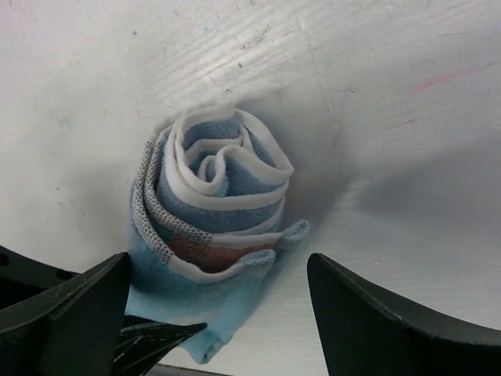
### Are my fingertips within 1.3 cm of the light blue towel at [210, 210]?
no

